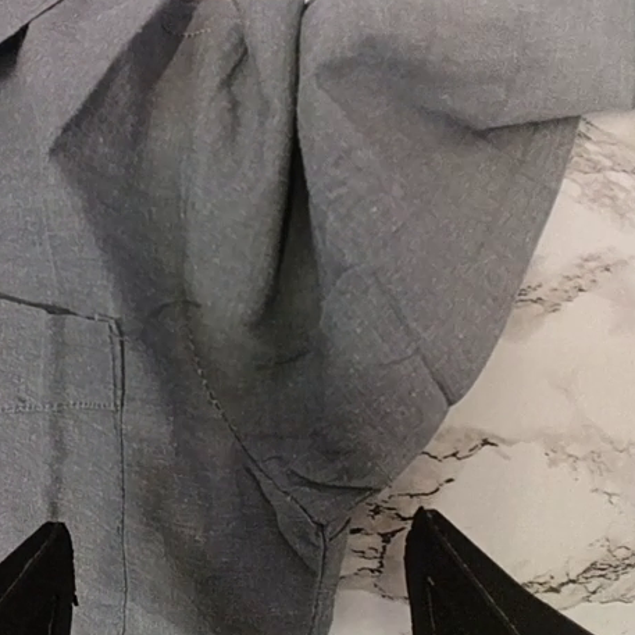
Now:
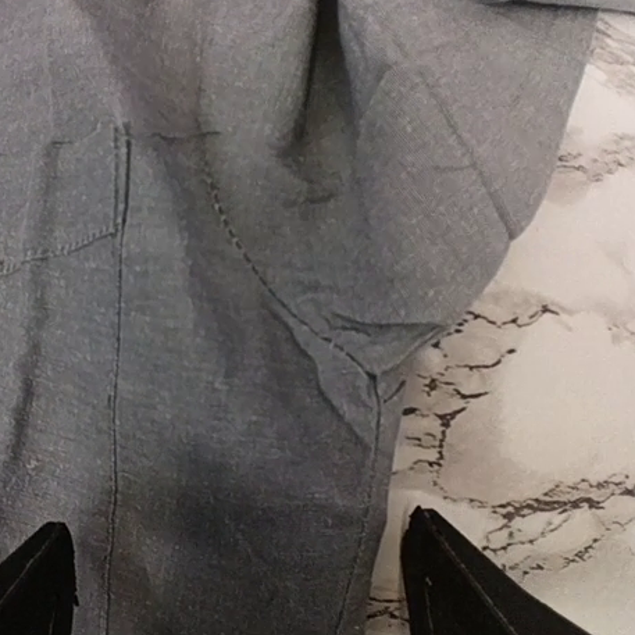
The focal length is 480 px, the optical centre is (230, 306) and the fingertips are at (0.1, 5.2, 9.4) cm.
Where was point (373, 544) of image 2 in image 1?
out of view
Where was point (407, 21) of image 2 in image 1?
[367, 215]
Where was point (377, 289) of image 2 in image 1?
[327, 455]
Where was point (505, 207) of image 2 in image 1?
[445, 382]
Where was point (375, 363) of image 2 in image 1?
[322, 515]
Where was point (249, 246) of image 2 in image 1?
[226, 407]
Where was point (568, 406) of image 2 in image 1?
[499, 522]
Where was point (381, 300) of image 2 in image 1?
[330, 465]
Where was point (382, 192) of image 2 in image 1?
[334, 379]
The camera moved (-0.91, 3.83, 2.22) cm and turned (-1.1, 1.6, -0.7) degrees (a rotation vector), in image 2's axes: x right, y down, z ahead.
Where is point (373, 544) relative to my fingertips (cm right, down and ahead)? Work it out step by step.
In image 1: out of view, so can't triangulate
Depth ≈ 9.2 cm
Right of the camera ≈ 3.1 cm
Down from the camera ≈ 5.2 cm
From the fingertips = (right, down, depth) - fingertips = (3.1, 5.2, 9.2) - (0.1, 5.2, 9.4) = (3.0, 0.0, -0.2) cm
Is that point where the fingertips would close? maybe
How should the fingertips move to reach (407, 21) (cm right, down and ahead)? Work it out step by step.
In image 1: (367, 215)
Lens distortion: too large to triangulate
Depth ≈ 8.6 cm
Right of the camera ≈ 3.8 cm
Down from the camera ≈ -6.2 cm
From the fingertips = (right, down, depth) - fingertips = (3.8, -6.2, 8.6) - (0.1, 5.2, 9.4) = (3.7, -11.4, -0.8) cm
Is that point where the fingertips would close? no
